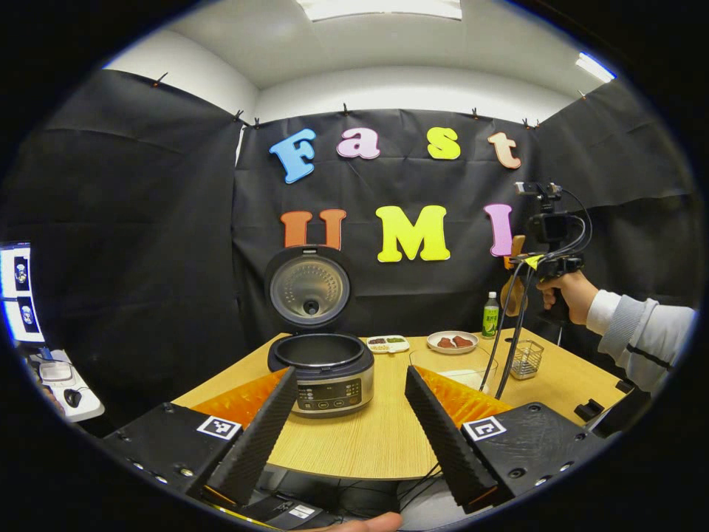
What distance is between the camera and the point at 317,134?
3.654 ft

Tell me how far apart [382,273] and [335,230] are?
312mm

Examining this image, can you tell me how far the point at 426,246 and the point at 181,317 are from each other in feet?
3.822

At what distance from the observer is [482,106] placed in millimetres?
1018

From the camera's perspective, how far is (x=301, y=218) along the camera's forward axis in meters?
1.103

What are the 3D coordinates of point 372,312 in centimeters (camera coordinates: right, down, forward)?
(8.3, 24.3, 106.9)

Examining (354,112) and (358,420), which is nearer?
(358,420)

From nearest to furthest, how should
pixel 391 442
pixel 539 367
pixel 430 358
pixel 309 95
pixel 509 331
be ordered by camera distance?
pixel 391 442 < pixel 539 367 < pixel 430 358 < pixel 509 331 < pixel 309 95

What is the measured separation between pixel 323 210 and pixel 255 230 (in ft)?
1.188

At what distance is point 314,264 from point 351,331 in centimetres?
64.2

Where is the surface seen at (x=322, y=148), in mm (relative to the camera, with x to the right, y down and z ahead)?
(-177, -712, 1112)

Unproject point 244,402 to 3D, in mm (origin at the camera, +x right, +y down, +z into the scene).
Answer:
(-57, 79, 92)

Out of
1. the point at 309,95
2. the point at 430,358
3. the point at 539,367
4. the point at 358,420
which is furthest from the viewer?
the point at 309,95

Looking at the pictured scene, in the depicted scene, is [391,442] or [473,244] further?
[473,244]

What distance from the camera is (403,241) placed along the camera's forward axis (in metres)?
1.073

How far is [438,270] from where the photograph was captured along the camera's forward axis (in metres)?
1.044

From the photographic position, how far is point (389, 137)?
1.073m

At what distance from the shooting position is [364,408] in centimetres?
41.9

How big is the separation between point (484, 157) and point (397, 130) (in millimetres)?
506

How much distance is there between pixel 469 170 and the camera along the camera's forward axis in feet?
3.389

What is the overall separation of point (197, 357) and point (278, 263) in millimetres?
779

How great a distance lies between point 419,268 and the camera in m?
1.057

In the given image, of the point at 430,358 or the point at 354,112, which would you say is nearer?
the point at 430,358
